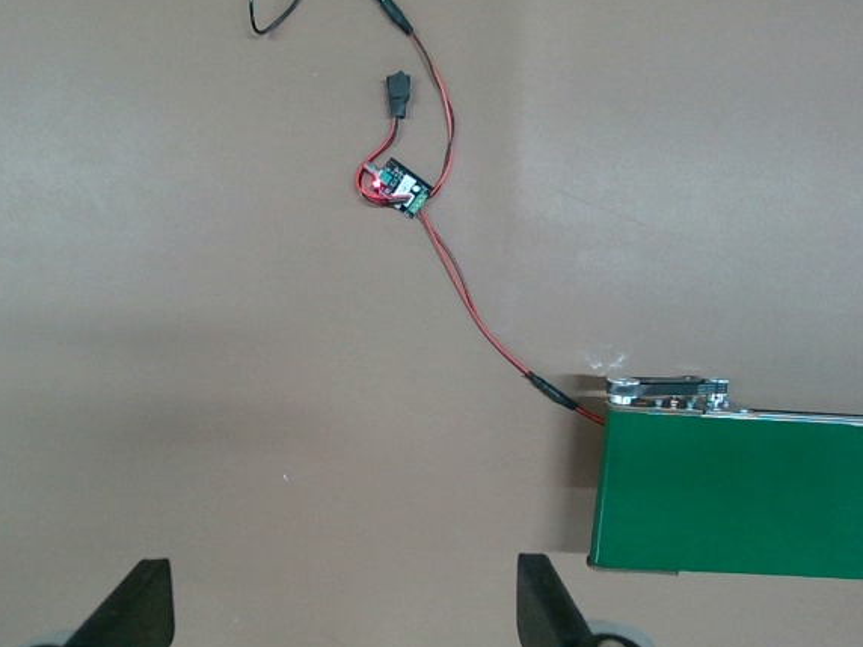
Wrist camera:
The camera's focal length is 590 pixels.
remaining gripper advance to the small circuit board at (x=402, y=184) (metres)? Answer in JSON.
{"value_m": 0.393}
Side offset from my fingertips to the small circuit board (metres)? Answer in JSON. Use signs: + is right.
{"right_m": 0.025}
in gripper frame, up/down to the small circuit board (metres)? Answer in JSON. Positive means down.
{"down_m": -0.180}
